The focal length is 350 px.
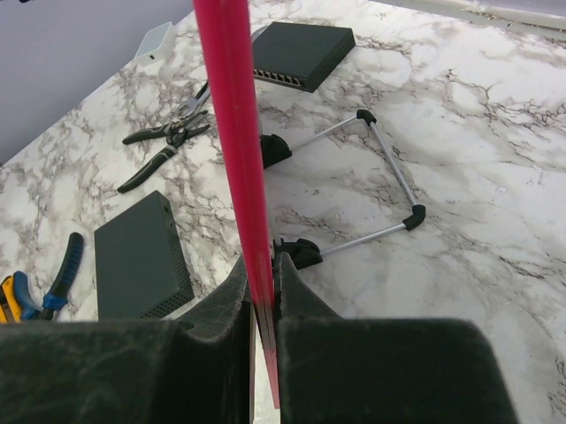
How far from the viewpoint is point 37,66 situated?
71.9 cm

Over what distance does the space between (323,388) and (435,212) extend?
30.1 centimetres

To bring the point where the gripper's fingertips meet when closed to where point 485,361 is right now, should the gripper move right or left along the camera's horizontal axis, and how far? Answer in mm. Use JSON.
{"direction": "right", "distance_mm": 24}

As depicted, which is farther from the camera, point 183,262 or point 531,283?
point 183,262

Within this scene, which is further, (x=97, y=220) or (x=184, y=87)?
(x=184, y=87)

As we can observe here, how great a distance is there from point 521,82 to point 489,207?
151 millimetres

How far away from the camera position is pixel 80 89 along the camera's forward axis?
785mm

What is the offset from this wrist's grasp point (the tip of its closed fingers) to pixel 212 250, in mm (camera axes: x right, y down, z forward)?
(-74, 20, 230)

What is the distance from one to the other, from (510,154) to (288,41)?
0.35 m

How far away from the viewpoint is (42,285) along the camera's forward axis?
46.6cm

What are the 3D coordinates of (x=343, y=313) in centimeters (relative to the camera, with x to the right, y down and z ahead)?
(4.8, 8.2, 28.7)

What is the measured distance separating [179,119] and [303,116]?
0.22 metres

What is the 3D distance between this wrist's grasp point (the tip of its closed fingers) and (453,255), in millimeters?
190

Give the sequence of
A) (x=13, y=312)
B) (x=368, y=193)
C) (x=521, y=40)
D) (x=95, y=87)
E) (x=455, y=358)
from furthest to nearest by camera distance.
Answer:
1. (x=95, y=87)
2. (x=13, y=312)
3. (x=521, y=40)
4. (x=368, y=193)
5. (x=455, y=358)

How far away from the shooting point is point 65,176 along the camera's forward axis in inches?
23.89

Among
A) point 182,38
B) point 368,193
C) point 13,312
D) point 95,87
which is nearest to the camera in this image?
point 368,193

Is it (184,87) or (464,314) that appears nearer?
(464,314)

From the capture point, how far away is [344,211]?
33.9 cm

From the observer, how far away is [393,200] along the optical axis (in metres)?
0.33

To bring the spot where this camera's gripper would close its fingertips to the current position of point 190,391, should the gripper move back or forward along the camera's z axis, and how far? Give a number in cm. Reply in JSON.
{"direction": "back", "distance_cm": 9.7}

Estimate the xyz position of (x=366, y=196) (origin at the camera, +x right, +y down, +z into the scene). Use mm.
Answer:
(79, -18, 339)

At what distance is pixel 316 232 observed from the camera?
33.9cm

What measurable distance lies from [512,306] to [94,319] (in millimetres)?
414

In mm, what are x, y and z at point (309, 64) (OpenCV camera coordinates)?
(32, -198, 454)

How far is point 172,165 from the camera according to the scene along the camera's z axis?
49.3cm

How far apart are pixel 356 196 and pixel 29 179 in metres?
0.65

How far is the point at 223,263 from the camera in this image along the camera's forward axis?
14.31 inches
